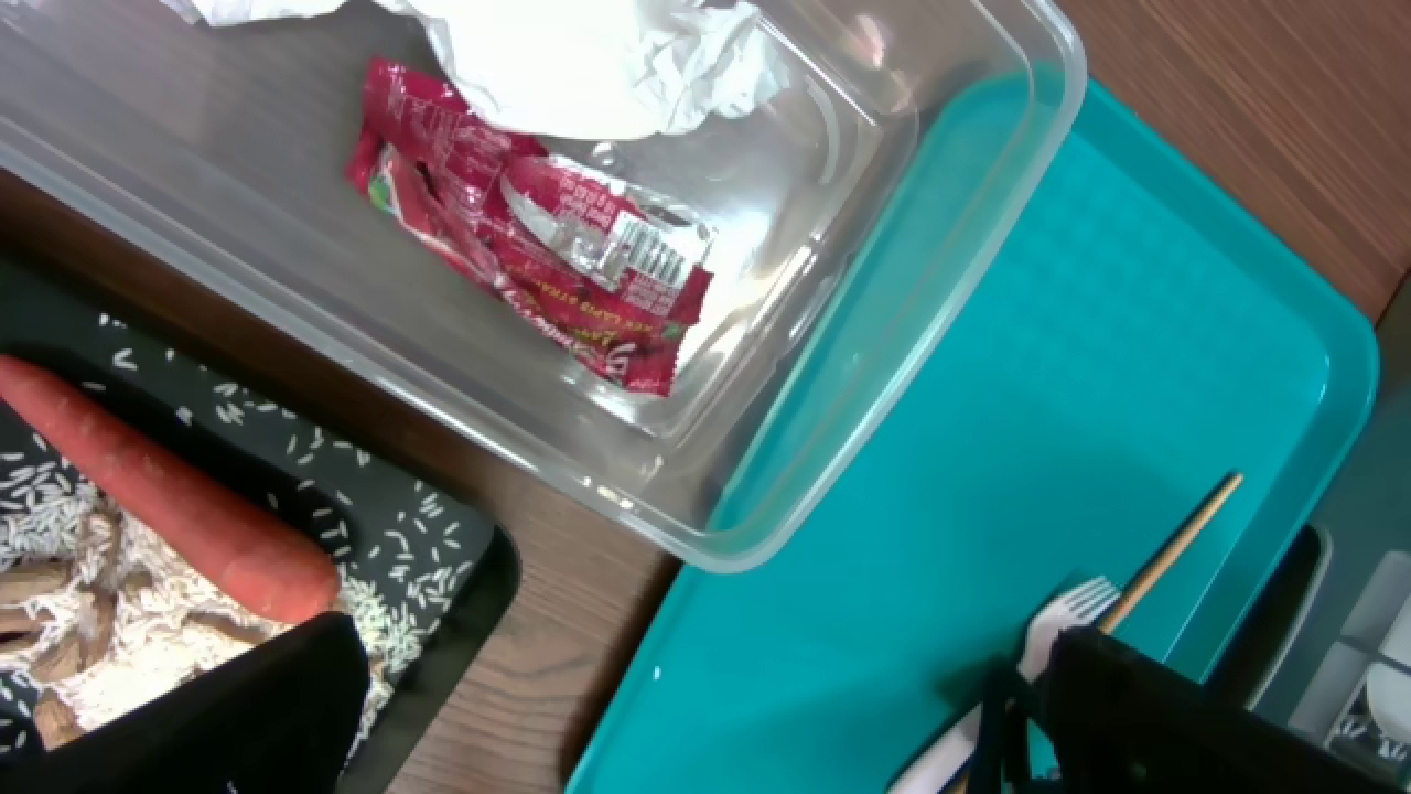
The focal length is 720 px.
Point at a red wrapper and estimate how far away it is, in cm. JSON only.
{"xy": [569, 241], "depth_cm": 25.7}
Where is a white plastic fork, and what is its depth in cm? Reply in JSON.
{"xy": [1085, 603], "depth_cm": 36.9}
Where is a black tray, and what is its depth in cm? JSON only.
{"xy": [60, 331], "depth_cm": 23.6}
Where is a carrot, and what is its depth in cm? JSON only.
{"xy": [256, 559], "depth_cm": 24.4}
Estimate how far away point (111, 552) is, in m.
0.244
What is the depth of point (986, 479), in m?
0.342
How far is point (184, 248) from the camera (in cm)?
15.8
